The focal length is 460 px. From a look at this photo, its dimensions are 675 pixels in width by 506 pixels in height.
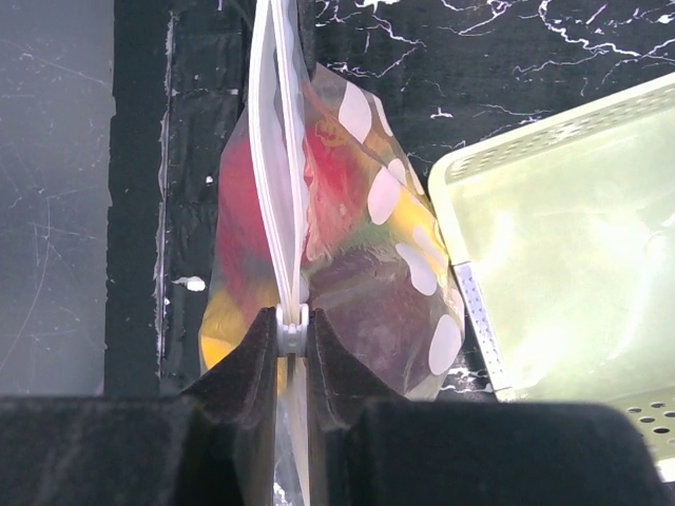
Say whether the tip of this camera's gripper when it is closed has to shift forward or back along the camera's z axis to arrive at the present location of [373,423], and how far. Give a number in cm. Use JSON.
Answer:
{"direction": "back", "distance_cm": 11.4}

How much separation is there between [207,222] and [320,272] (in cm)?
23.6

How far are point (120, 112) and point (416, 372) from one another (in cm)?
34.3

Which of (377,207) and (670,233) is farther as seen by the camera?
(670,233)

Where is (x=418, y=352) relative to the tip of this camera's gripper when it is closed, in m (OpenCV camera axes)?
(0.057, 0.026, 0.063)

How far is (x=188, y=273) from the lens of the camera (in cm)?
39.0

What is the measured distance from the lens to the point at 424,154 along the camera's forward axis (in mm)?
364

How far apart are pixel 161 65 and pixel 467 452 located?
429mm

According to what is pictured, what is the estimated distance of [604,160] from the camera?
0.349 metres

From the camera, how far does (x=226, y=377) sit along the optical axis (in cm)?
8.6

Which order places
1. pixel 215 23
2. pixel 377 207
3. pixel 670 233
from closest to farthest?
1. pixel 377 207
2. pixel 670 233
3. pixel 215 23

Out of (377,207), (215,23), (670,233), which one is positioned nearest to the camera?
(377,207)

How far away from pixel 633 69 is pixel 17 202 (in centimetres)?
52.6

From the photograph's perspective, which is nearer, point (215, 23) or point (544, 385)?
point (544, 385)

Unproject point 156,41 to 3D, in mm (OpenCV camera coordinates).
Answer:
(-159, -186, 388)

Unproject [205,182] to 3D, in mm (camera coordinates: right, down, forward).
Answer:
(-115, -61, 388)

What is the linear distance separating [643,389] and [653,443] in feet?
0.232

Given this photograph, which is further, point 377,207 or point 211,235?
point 211,235

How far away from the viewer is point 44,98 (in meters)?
0.402

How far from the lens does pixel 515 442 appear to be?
1.31 inches

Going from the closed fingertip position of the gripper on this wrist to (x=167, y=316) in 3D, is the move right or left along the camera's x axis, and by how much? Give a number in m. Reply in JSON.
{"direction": "left", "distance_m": 0.130}

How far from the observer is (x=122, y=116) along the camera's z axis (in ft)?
1.288

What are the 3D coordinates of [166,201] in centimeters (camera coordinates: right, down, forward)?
(-15.1, -4.5, 39.1)

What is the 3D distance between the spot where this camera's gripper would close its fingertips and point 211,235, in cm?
25.8

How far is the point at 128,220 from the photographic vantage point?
0.393m

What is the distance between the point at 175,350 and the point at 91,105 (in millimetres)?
234

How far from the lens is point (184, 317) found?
15.41 inches
